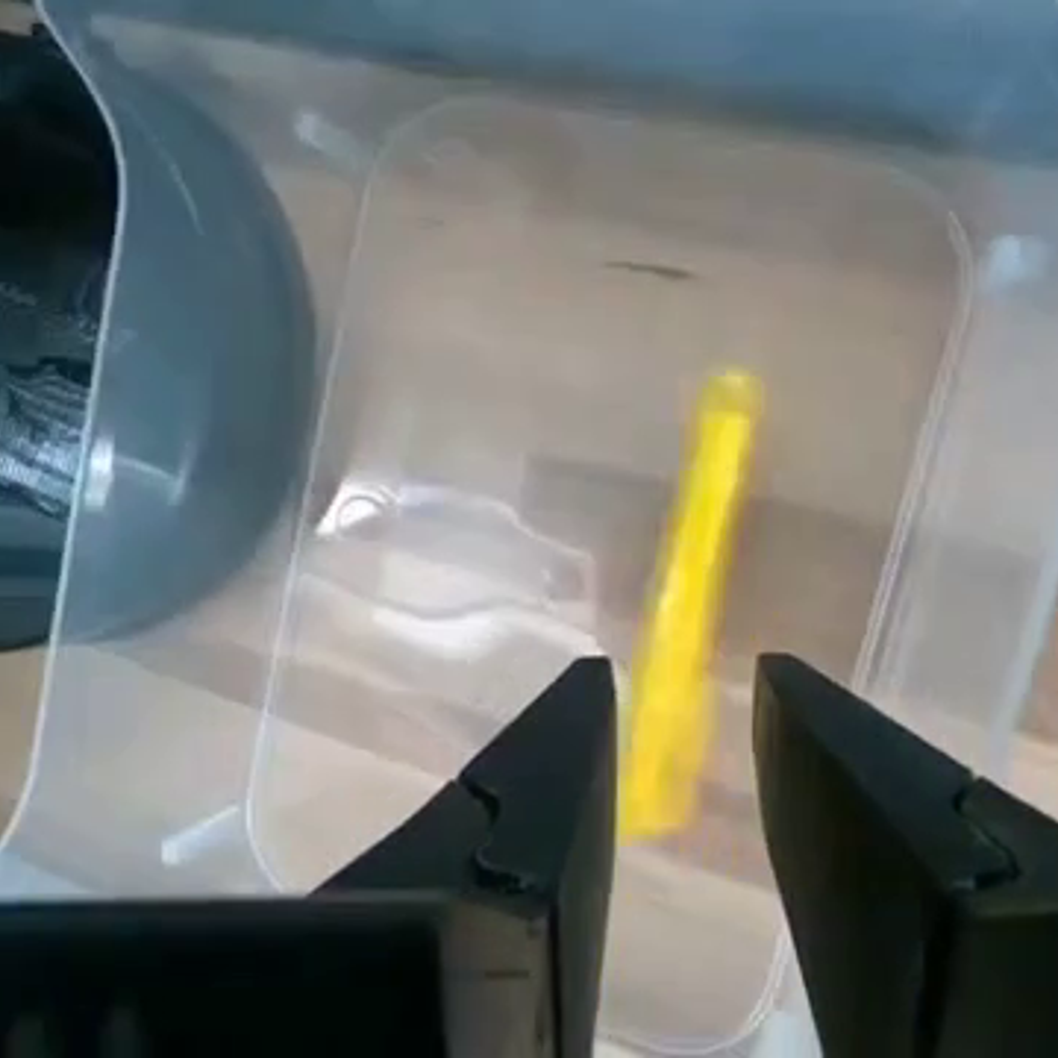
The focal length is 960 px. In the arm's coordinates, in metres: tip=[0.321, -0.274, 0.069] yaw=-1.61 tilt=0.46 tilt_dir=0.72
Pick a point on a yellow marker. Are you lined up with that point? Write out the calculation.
Yellow marker: pixel (674, 709)
Going straight down, the gripper lands at: (784, 617)
Error right in the picture ≈ -0.020 m
Error up in the picture ≈ -0.018 m
Picture right, in the arm's axes = (cos(yaw), sin(yaw)) = (cos(-1.61), sin(-1.61)) = (-0.039, -0.999)
Picture up, in the arm's axes = (-sin(yaw), cos(yaw)) = (0.999, -0.039)
Move = error right × picture right + error up × picture up = -0.020 × (-0.039, -0.999) + (-0.018) × (0.999, -0.039) = (-0.017, 0.021) m
Goal = tip + move = (0.321, -0.274) + (-0.017, 0.021) = (0.304, -0.253) m
Length of the move = √((-0.017)² + 0.021²) = 0.027 m
Lined up (within 0.02 m)? 0.027 ≥ 0.02, so no
